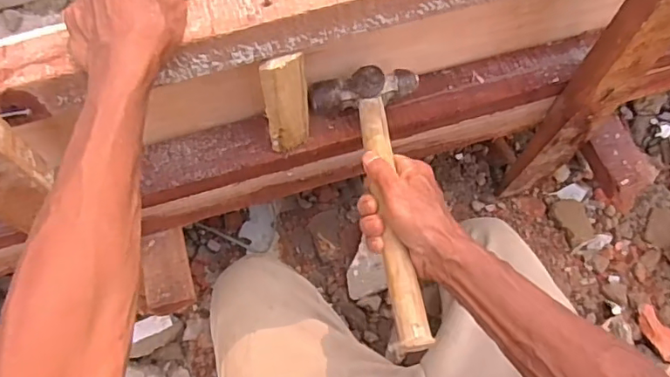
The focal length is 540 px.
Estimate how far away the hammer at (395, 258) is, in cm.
49.6
